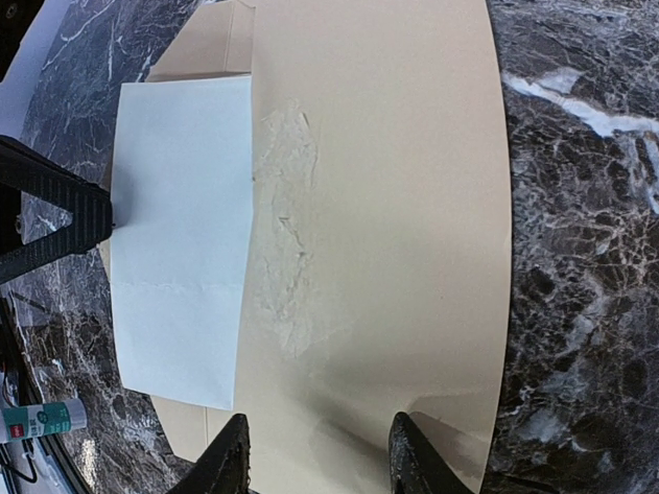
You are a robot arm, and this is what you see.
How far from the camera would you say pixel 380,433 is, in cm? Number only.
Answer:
9.7
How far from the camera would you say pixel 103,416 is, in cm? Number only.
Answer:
18.5
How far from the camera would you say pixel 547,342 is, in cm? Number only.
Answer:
7.9
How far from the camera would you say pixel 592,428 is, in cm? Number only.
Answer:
6.9
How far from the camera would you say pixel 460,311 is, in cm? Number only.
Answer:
9.1
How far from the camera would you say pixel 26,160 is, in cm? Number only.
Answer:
9.5
